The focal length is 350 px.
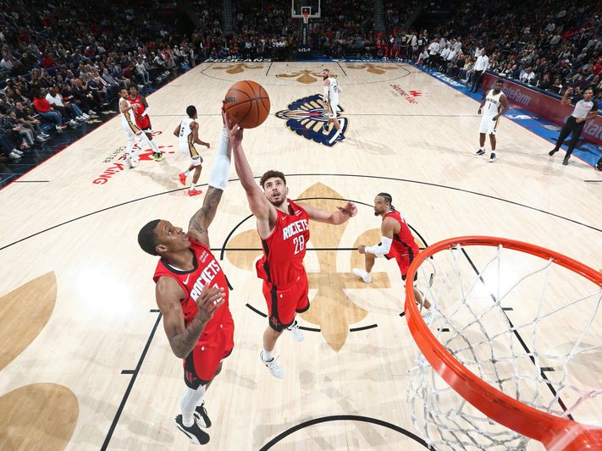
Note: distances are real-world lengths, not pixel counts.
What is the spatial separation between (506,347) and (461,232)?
7.20 feet

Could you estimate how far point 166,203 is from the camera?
646cm

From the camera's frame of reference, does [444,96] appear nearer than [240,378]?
No

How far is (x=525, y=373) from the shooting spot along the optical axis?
3570 mm

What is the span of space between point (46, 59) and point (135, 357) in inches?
592

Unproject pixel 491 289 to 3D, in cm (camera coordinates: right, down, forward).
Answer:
(249, 84, 458)

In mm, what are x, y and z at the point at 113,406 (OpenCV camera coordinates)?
(-1748, 1693, 3249)

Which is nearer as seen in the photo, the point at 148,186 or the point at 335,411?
the point at 335,411

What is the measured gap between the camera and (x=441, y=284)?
4605mm

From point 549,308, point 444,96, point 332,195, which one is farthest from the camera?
point 444,96

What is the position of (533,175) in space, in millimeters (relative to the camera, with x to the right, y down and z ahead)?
(4996, -1072, 7534)

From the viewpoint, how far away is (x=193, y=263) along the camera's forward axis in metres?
2.39

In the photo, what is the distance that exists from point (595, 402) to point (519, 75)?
14957mm

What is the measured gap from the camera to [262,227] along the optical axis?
8.93 feet

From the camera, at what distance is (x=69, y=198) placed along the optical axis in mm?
6717

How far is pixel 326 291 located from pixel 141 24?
29170 millimetres

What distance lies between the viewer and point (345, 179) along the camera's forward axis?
731cm

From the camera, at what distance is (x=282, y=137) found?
9543 mm

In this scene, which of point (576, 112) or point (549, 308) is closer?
point (549, 308)

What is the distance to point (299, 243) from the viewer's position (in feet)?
9.79

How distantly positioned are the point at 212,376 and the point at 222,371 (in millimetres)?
914

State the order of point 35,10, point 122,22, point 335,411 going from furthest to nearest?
point 122,22
point 35,10
point 335,411

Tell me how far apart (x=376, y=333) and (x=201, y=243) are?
2.37 metres
